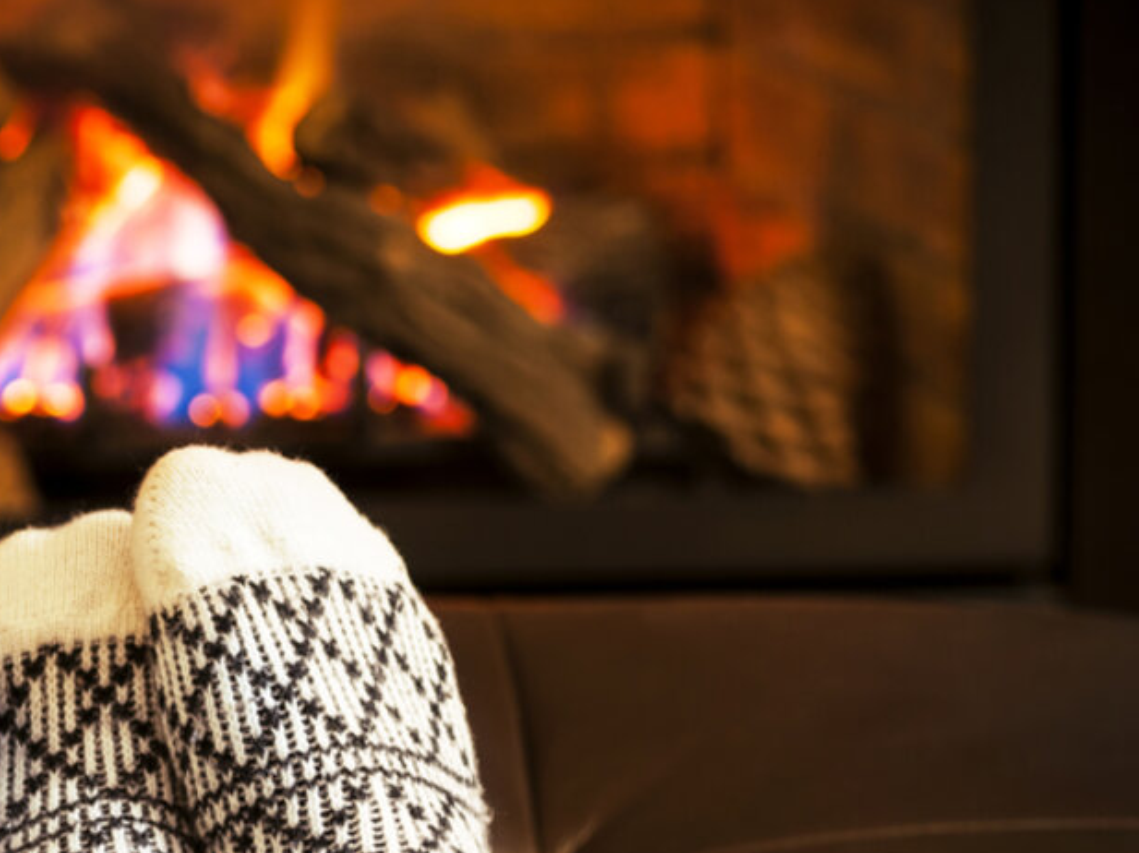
(1) For a 0.07 m opening, is the burning log near (349,257) narrow enough? (Y/N)
Solution: Y
(2) how long is the thing, the burning log near (349,257)
Round it. Tell me briefly.
Solution: Roughly 0.4 m.
(3) What is the depth value of the burning log near (349,257)? Round it. Tell me briefly.
Solution: I'd say 1.3 m.
